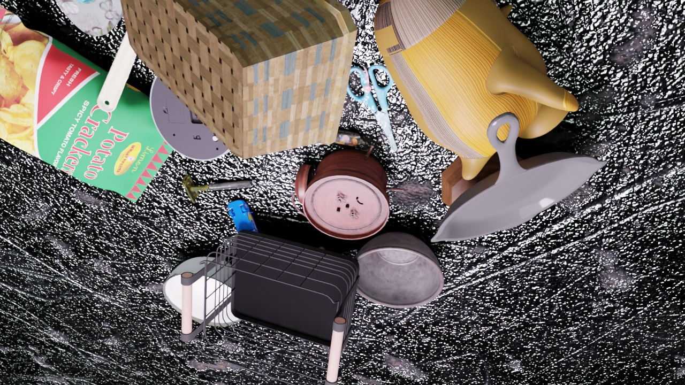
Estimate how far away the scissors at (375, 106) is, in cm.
62.5
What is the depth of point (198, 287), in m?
0.86
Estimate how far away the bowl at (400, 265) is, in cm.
77.3
